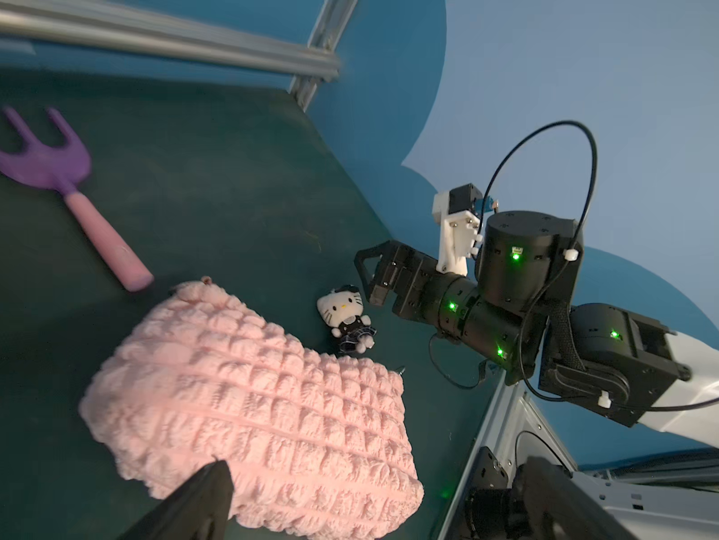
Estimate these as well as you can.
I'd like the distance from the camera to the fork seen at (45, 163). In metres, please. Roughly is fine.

0.31

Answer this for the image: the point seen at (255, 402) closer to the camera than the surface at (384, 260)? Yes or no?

yes

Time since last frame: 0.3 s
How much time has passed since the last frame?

0.3 s

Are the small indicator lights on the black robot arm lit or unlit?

Lit

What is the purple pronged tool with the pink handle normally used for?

Loosening soil or digging

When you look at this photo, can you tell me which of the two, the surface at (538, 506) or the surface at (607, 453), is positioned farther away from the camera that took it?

surface at (607, 453)

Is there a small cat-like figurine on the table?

Yes, there is a small cat-like figurine on the table.

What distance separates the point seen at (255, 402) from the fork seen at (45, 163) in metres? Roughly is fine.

0.31

